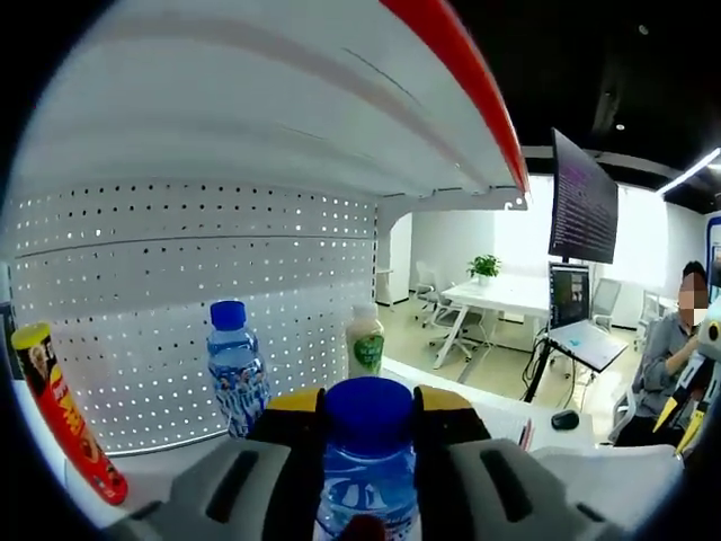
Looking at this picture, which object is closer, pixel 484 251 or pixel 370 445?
pixel 370 445

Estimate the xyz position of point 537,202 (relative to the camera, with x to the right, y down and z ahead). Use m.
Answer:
(2.977, -1.250, 3.232)

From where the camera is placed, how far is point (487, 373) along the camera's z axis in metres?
1.96

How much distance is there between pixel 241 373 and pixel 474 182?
1.187ft

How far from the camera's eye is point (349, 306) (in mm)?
451

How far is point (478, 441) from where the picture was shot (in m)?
0.05

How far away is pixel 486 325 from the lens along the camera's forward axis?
2572mm

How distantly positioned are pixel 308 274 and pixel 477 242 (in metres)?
4.49

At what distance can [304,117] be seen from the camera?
0.433 ft

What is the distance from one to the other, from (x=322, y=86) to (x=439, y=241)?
496.3cm

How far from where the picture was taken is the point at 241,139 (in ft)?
0.49

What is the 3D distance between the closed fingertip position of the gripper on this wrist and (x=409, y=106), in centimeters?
16.5

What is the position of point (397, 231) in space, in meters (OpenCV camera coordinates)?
(0.543, -0.779, 4.325)

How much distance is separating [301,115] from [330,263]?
0.29 meters

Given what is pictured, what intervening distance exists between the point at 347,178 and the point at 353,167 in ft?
0.18

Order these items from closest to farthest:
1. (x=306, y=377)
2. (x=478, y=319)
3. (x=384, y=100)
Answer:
(x=384, y=100) → (x=306, y=377) → (x=478, y=319)

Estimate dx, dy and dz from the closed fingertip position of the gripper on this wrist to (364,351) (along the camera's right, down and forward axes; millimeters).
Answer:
(-2, 68, 228)

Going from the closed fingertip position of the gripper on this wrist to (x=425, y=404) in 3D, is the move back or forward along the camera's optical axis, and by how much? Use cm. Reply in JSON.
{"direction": "back", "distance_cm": 4.4}

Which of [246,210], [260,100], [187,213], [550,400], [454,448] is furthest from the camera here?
[550,400]

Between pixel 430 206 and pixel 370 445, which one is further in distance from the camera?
pixel 430 206

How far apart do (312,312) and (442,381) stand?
541 mm

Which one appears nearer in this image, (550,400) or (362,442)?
(362,442)

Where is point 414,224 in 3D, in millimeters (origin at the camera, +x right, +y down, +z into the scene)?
(1037, -1096, 5180)

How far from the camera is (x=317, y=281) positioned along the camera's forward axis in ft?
1.27

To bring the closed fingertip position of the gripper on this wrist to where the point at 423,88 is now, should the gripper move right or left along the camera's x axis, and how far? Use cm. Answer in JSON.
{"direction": "right", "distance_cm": 3.6}

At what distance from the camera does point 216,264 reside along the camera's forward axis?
262 millimetres

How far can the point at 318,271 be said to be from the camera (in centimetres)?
38.6
